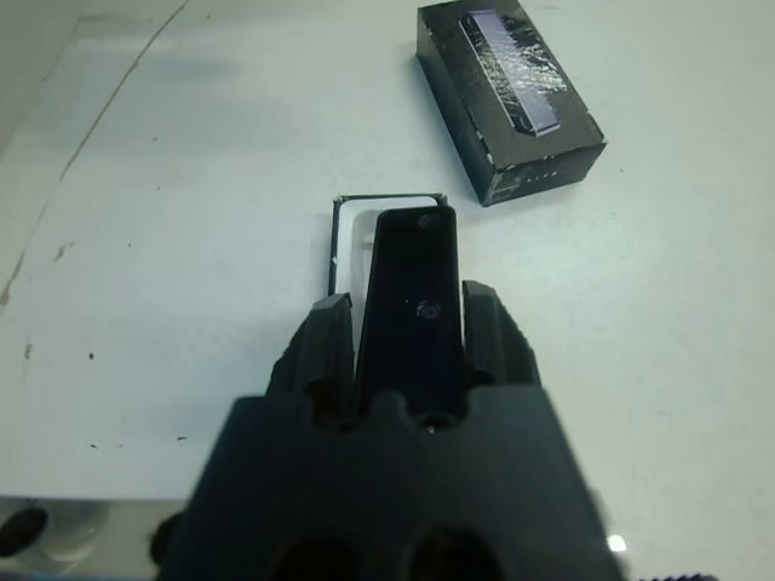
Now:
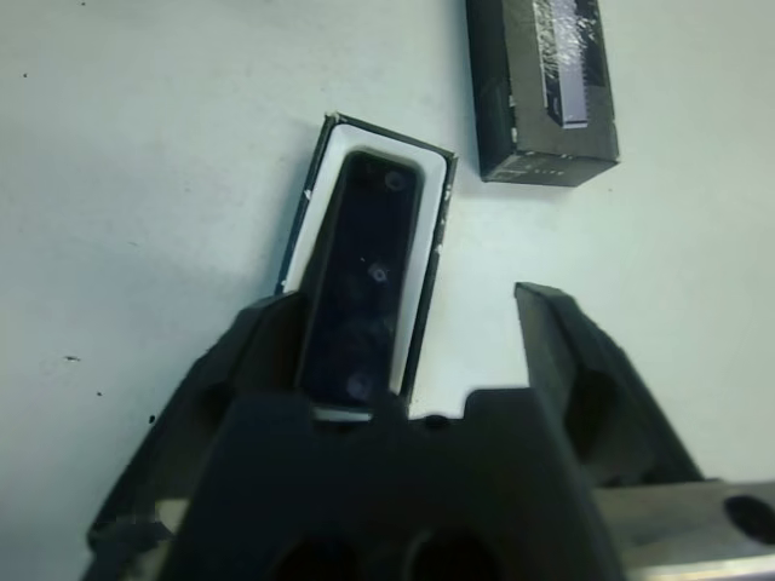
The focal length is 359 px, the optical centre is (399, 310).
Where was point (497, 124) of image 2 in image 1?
[476, 157]
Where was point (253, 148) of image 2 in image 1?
[289, 245]
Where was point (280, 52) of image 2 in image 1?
[295, 172]
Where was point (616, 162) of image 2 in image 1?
[604, 144]
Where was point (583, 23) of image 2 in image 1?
[527, 51]
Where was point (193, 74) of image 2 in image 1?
[238, 209]
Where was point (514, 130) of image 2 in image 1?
[488, 155]
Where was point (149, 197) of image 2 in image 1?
[222, 303]
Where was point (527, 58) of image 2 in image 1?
[483, 98]
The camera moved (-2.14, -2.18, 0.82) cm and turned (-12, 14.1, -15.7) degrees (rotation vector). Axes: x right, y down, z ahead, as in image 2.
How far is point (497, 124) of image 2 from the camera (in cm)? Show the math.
Match in image 1: (476, 157)
Lens distortion: small
With the camera's turn undone = (476, 157) rotated by (12, -14.1, 15.7) degrees = (443, 85)
Parallax in x = 443 - 497 = -54 px
Pixels from centre = 443 - 399 = 44 px
Depth = (focal length * move right - pixels from centre * move ahead) / parallax = (359 * (-2.14) - 44 * 0.82) / (-54) = (-768.26 - 36.08) / (-54) = -804.34 / (-54) = 14.9 cm
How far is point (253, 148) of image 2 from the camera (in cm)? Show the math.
Match in image 1: (289, 245)
Lens distortion: small
With the camera's turn undone = (289, 245) rotated by (12, -14.1, 15.7) degrees = (208, 104)
Parallax in x = 208 - 253 = -45 px
Pixels from centre = 208 - 399 = -191 px
Depth = (focal length * move right - pixels from centre * move ahead) / parallax = (359 * (-2.14) - (-191) * 0.82) / (-45) = (-768.26 - (-156.62)) / (-45) = -611.64 / (-45) = 13.6 cm
